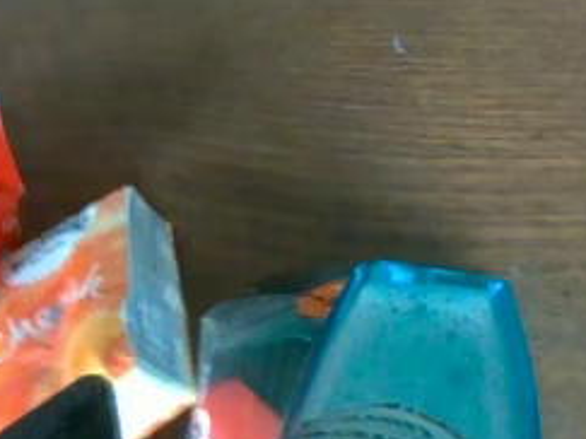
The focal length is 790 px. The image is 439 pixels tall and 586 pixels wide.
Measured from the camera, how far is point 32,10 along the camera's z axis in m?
0.305

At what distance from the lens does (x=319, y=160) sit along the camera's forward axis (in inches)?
10.32

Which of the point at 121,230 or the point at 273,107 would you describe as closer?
the point at 121,230

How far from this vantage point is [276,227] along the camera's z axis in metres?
0.262

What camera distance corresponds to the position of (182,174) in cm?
27.5

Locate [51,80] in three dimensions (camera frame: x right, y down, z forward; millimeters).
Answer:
(-88, -52, 297)

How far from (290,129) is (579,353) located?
117mm

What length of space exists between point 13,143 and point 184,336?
4.48 inches

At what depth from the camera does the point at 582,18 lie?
0.801ft

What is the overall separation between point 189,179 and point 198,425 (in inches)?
3.53

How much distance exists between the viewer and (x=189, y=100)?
11.00 inches

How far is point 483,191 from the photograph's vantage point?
24.5 cm

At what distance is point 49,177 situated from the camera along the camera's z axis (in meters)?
0.289

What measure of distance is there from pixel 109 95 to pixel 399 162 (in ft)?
0.360

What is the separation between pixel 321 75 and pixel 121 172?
0.078 meters

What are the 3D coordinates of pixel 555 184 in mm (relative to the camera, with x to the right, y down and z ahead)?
(83, -11, 238)

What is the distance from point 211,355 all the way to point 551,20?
15.0 cm

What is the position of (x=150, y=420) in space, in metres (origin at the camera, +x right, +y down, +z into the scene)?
(-0.036, 0.052, 0.217)

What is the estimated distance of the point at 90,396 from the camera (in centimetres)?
9.2
